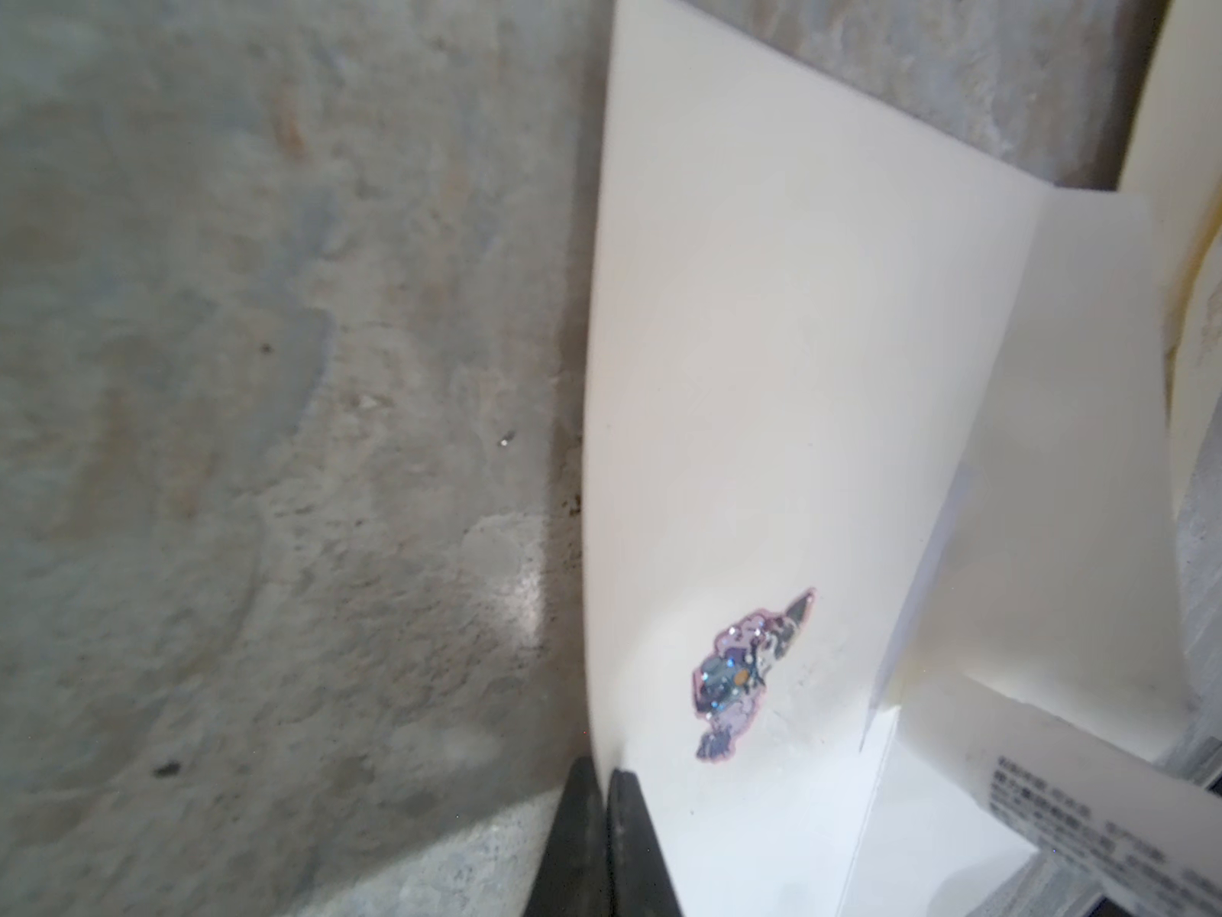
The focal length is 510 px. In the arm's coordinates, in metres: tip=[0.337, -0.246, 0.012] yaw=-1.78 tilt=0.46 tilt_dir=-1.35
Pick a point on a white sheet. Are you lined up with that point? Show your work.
White sheet: at (754, 357)
Where the gripper would land: (574, 764)
Error right in the picture ≈ 0.031 m
Error up in the picture ≈ 0.070 m
Picture right, in the arm's axes = (cos(yaw), sin(yaw)) = (cos(-1.78), sin(-1.78)) = (-0.208, -0.978)
Picture up, in the arm's axes = (-sin(yaw), cos(yaw)) = (0.978, -0.208)
Move = error right · picture right + error up · picture up = 0.031 · (-0.208, -0.978) + 0.070 · (0.978, -0.208) = (0.062, -0.045) m
New position = tip + move = (0.337, -0.246) + (0.062, -0.045) = (0.399, -0.291) m
Distance to move = √(0.062² + (-0.045)²) = 0.077 m
Lined up (within 0.02 m)? 0.077 ≥ 0.02, so no
